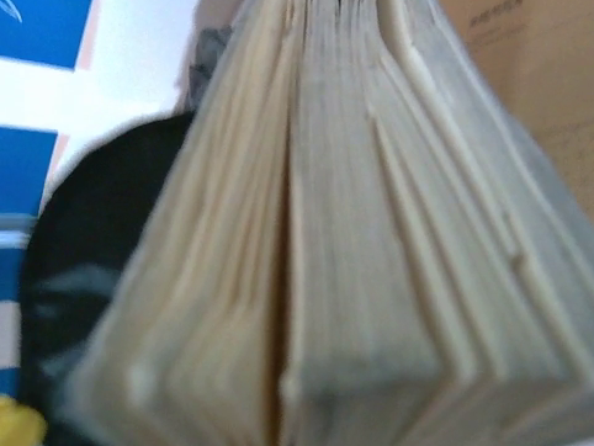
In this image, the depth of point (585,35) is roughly 22.3cm.
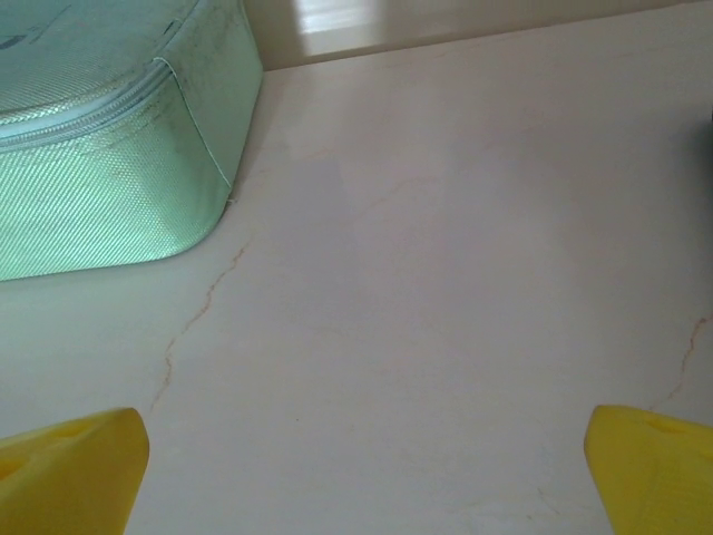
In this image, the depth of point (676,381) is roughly 15.5cm.
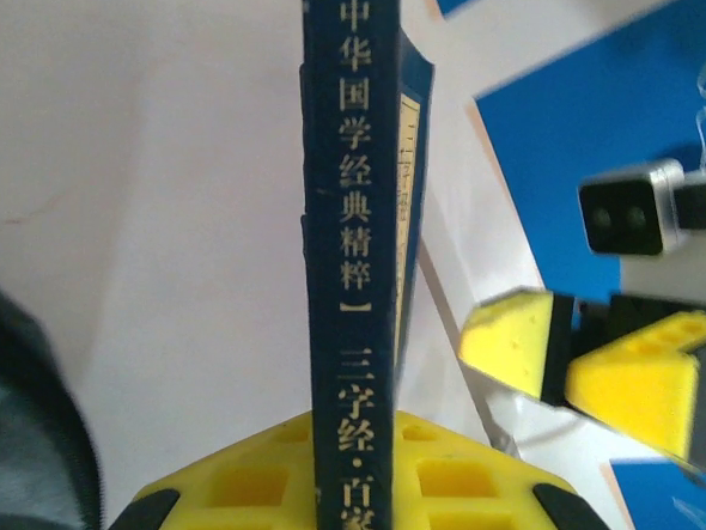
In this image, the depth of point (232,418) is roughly 34.5cm.
